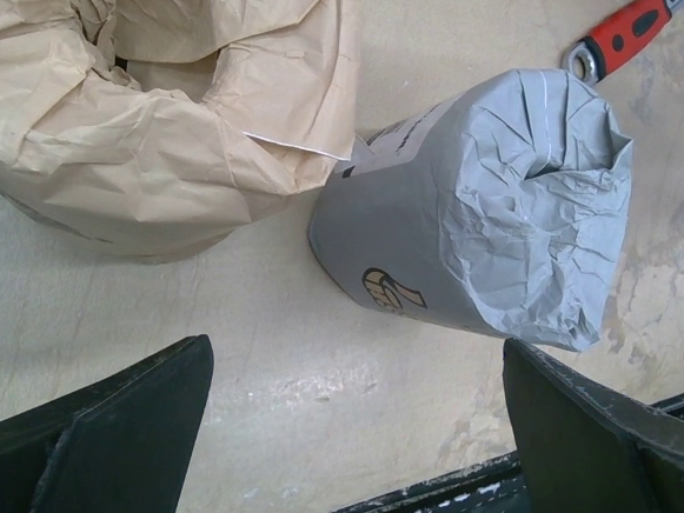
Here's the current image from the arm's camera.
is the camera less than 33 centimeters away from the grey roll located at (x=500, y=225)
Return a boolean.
true
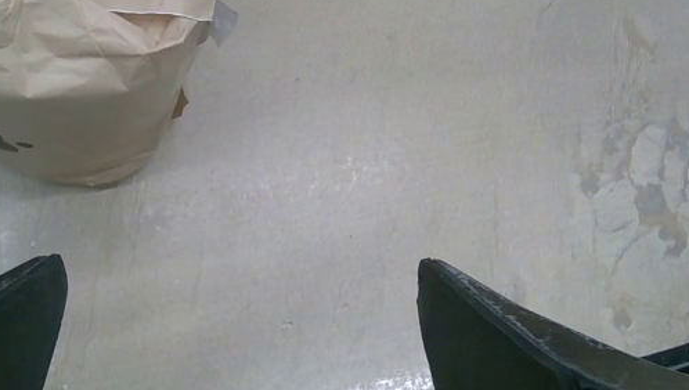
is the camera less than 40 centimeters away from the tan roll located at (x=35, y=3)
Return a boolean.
true
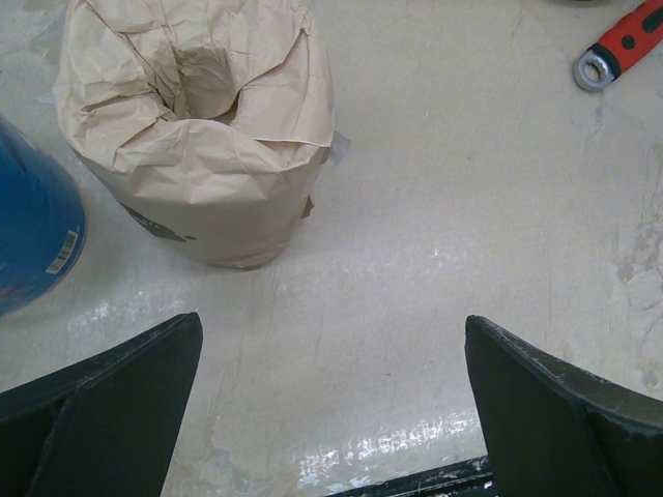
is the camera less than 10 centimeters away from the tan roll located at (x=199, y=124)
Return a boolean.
false
